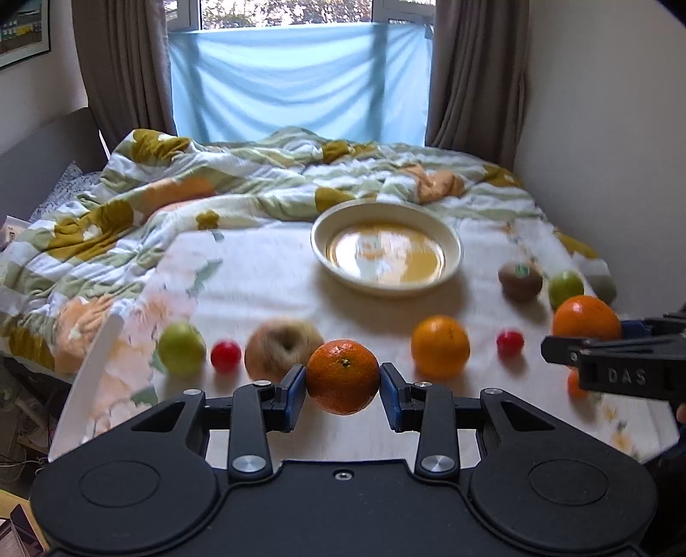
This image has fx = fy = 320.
> What's the range from the camera to point (218, 99) in millimetres? Leave out the unit.
1277
> depth from camera for point (272, 346)
Answer in millimetres. Leave out the unit.
246
> What's the camera depth reading for point (186, 62) in millimetres? Leave out the unit.
1104
> Could you check which is nearer to the camera, point (392, 454) or point (364, 151)?
point (392, 454)
> Which is closer to where the photo was taken from, point (117, 150) or point (307, 249)?
point (307, 249)
> Next, the distance between point (392, 454) and point (307, 249). Answer in millimetres. Leave out the unit.
287
> Please estimate how far point (364, 151) lies from point (186, 62). Answer in millimetres. Leave out the unit.
1041
